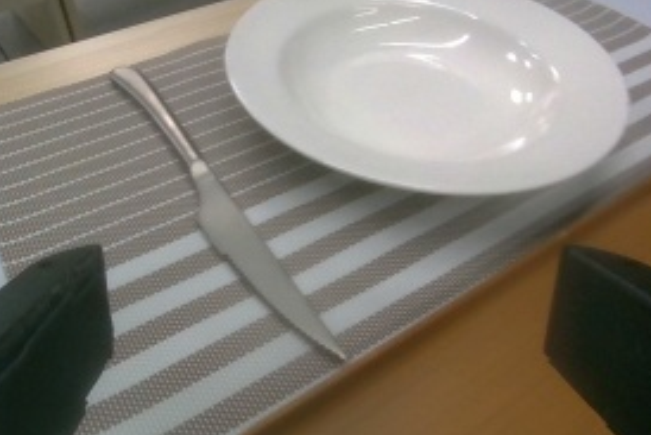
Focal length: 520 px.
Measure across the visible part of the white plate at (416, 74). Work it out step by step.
True size: about 20.4 cm
Opposite edges: (225, 53), (625, 110)
Size in the image = sqrt((625 - 225)^2 + (110 - 53)^2) = 404 px
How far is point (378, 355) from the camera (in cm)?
18.7
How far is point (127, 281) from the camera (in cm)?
22.1
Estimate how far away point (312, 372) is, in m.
0.197
